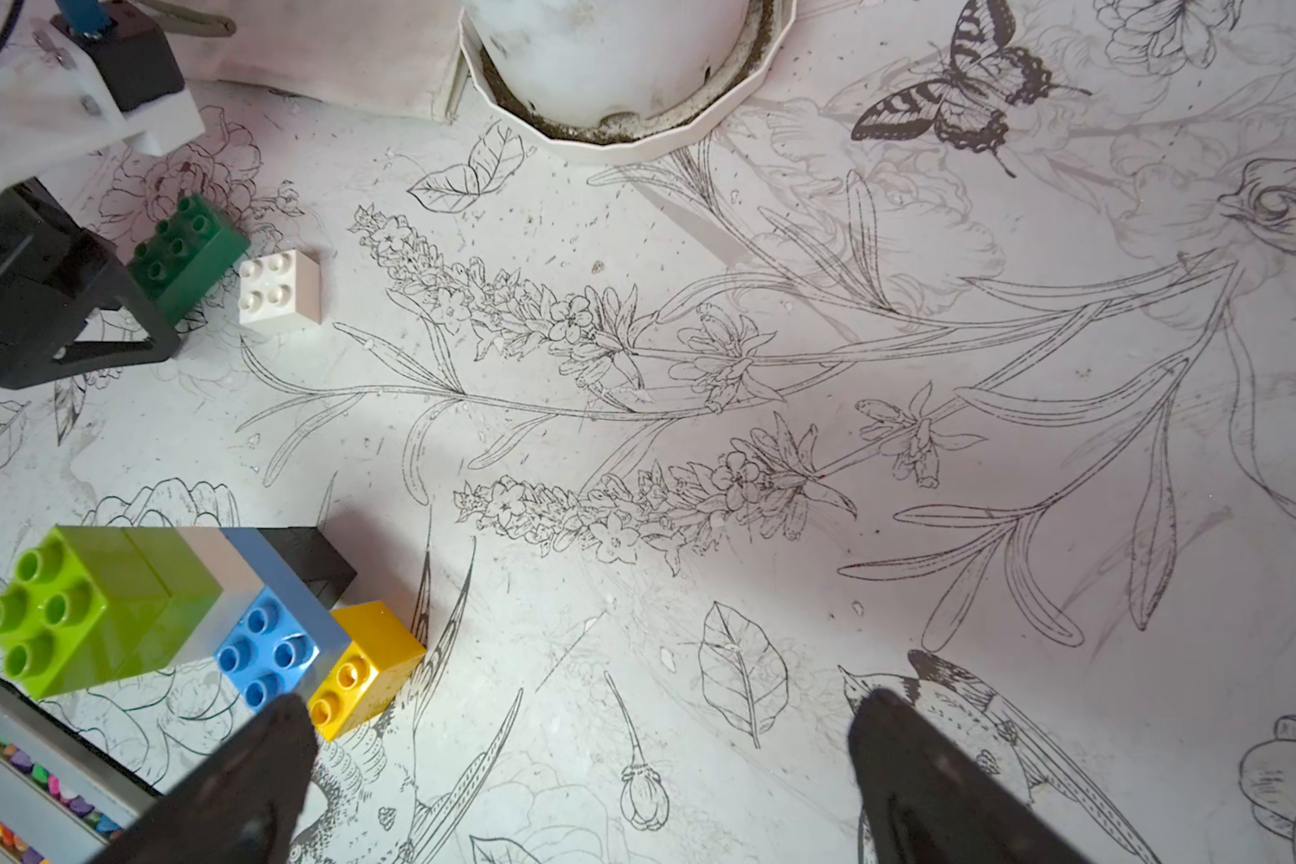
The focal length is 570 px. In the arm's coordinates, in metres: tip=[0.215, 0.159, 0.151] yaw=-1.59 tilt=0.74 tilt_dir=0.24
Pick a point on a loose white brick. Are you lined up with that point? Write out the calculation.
Loose white brick: pixel (277, 285)
Going straight down, the gripper lands at: (661, 627)
Error right in the picture ≈ -0.184 m
Error up in the picture ≈ 0.145 m
Picture right, in the arm's axes = (cos(yaw), sin(yaw)) = (cos(-1.59), sin(-1.59)) = (-0.019, -1.000)
Picture up, in the arm's axes = (-sin(yaw), cos(yaw)) = (1.000, -0.019)
Move = error right * picture right + error up * picture up = -0.184 * (-0.019, -1.000) + 0.145 * (1.000, -0.019) = (0.148, 0.181) m
Goal = tip + move = (0.215, 0.159) + (0.148, 0.181) = (0.363, 0.340) m
Distance to move = sqrt(0.148^2 + 0.181^2) = 0.234 m
Lined up (within 0.02 m)? 0.234 >= 0.02, so no
